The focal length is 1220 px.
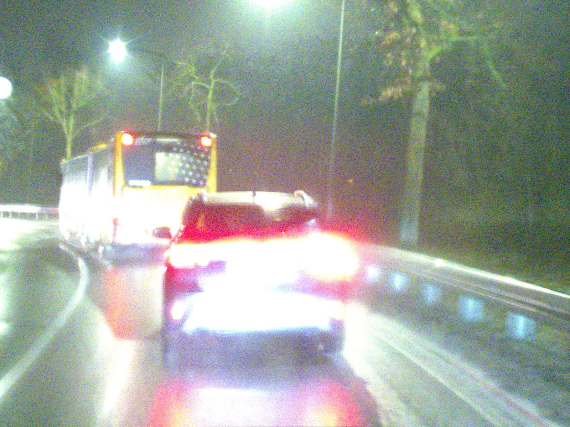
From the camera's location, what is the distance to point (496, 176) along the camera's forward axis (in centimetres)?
3279

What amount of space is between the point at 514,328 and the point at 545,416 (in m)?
5.37

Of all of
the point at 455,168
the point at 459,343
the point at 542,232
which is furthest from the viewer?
the point at 455,168

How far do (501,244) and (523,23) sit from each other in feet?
41.7

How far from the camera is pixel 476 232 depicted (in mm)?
32463

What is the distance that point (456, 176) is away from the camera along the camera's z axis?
33781mm

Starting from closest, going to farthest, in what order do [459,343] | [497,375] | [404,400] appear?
[404,400], [497,375], [459,343]

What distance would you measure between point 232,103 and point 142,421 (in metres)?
36.0

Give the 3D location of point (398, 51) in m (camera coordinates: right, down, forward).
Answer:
(1.84, -2.61, 19.74)

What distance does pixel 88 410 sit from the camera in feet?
28.4

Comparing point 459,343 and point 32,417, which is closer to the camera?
point 32,417

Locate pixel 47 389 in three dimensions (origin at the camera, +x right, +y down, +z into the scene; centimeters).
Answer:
(-185, 137, 953)

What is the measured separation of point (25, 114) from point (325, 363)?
2685 inches

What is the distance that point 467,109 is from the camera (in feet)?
110

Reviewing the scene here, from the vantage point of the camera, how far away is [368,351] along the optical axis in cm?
1044

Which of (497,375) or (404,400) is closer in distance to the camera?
(404,400)

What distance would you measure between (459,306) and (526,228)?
15.2 meters

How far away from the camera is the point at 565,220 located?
1251 inches

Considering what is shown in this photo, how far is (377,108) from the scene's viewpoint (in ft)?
69.7

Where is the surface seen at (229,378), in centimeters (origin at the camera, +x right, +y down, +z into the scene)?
(-46, 137, 1019)

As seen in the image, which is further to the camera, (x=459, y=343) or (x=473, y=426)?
(x=459, y=343)

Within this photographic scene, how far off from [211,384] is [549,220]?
22.4 metres

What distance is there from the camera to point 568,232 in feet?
92.1
